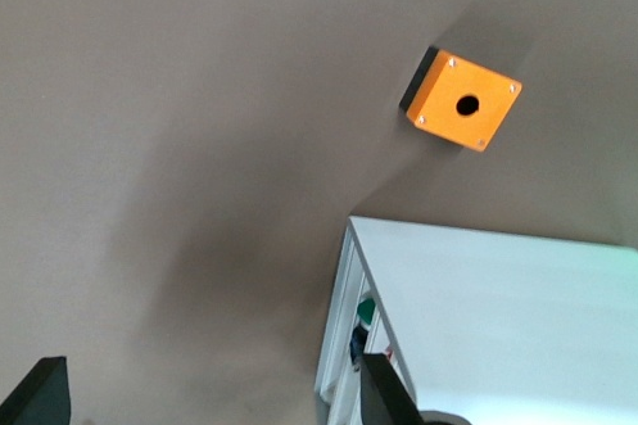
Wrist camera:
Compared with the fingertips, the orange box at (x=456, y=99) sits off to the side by 21.1 cm right.
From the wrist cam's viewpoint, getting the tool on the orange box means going up.
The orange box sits 46.6 cm from the camera.
